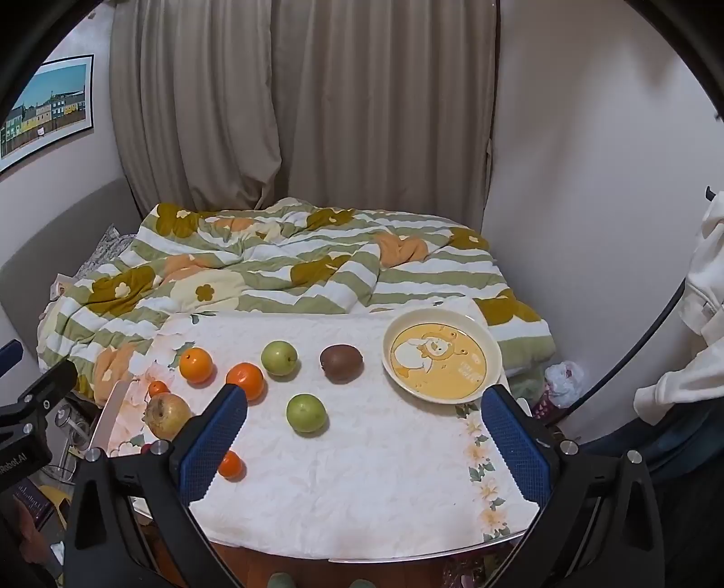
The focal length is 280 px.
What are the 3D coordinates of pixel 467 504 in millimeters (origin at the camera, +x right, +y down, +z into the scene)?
(129, 241, 264)

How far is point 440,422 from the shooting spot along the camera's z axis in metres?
0.36

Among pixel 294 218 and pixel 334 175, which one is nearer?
pixel 294 218

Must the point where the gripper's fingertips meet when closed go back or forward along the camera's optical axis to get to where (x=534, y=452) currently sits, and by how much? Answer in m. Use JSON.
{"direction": "back", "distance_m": 0.065}

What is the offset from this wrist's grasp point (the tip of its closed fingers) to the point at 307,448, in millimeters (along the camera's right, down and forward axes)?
(-73, 145, 196)

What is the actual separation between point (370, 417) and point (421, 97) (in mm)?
1434

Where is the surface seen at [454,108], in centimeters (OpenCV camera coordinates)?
(47.6, -104.9, 111.7)

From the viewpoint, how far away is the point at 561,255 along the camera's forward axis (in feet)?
2.58

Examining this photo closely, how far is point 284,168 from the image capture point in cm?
131.1

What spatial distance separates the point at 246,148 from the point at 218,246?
0.56 meters

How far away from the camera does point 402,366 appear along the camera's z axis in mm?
427

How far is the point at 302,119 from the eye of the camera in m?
1.13

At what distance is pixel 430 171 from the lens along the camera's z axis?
1.38m

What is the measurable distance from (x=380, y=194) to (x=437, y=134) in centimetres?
47.6

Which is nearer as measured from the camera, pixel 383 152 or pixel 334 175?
pixel 383 152

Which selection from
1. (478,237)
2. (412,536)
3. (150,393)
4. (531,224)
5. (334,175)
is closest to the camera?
(412,536)

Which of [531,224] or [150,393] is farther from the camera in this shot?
[531,224]

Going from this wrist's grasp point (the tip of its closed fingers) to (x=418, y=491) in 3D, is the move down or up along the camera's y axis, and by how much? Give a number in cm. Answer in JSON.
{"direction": "down", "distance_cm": 18.6}

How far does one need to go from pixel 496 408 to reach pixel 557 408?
884 millimetres

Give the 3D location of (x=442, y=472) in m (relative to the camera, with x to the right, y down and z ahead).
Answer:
(0.101, 0.209, 0.301)

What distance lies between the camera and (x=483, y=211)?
4.503ft

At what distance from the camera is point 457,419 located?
1.184ft

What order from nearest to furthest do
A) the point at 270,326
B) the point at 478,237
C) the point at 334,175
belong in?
the point at 270,326
the point at 478,237
the point at 334,175

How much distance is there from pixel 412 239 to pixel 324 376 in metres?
0.82

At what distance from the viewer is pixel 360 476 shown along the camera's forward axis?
0.30 m

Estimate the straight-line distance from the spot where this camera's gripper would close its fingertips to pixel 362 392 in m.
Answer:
0.28

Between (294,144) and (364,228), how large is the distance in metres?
0.61
